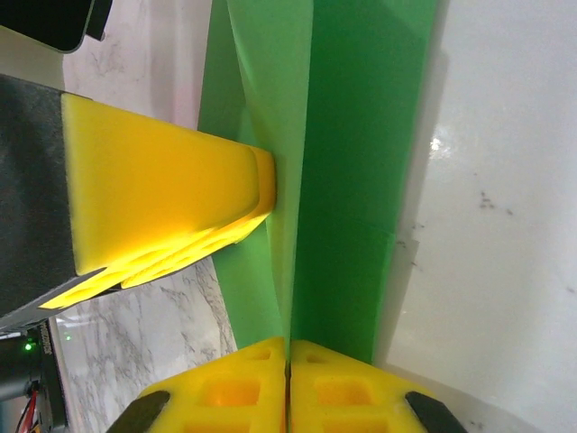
Input: If I'm looking through this camera, how far away is the green paper near (x=361, y=180)? Measure in inches.
Output: 3.3
Input: Tell me the distance from the camera to point (x=280, y=270). Measure in inches.
Output: 3.8
Input: What's the spatial distance between the green paper near (x=361, y=180) and point (x=488, y=257)? Measure in inches.
Output: 1.3
Input: Can you tell me whether point (x=517, y=30) or point (x=45, y=331) is closer to the camera?
Output: point (x=517, y=30)
Input: Could you check which is nearer to the camera, point (x=274, y=183) or point (x=462, y=306)?
Output: point (x=462, y=306)
